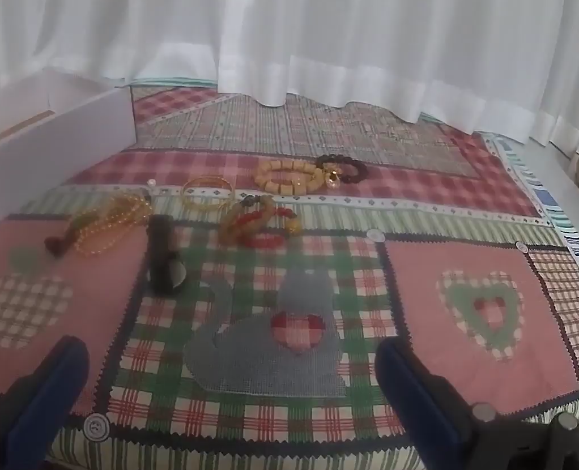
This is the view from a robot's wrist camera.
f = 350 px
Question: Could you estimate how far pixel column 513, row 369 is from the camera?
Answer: 28.4 cm

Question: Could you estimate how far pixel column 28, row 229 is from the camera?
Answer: 33.4 cm

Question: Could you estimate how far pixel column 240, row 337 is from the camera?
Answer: 28.3 cm

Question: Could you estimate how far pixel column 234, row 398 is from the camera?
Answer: 23.8 cm

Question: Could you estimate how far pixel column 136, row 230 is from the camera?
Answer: 36.0 cm

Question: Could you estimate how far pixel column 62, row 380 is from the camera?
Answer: 8.2 cm

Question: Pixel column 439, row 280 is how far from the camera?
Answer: 36.3 cm

